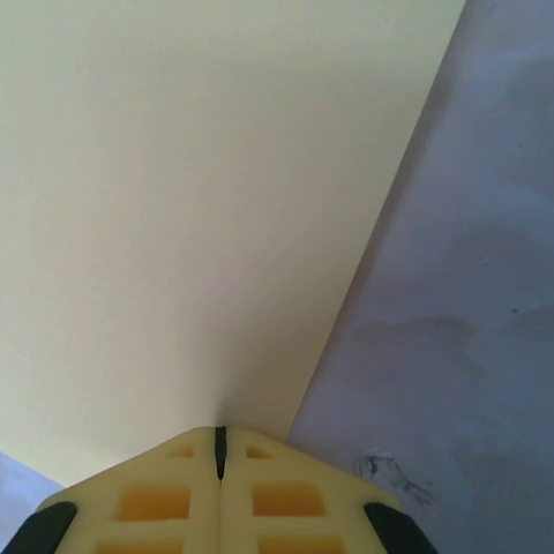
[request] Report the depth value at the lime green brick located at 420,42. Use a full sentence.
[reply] This image doesn't seem to have a lime green brick in it.
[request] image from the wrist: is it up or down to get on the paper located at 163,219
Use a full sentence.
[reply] In my own camera frame, to point at the paper located at 163,219 I have to go up.
